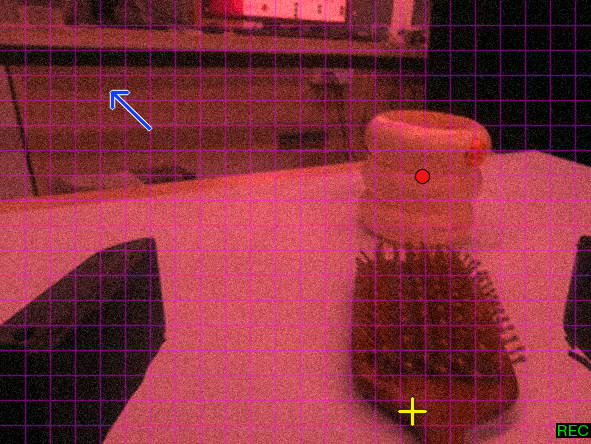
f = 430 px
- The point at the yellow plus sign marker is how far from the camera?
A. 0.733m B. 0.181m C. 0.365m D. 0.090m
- B. 0.181m
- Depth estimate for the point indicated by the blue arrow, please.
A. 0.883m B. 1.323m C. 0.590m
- B. 1.323m
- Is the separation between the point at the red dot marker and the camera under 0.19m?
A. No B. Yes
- A. No
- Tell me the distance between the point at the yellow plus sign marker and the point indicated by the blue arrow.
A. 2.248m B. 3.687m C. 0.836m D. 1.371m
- D. 1.371m
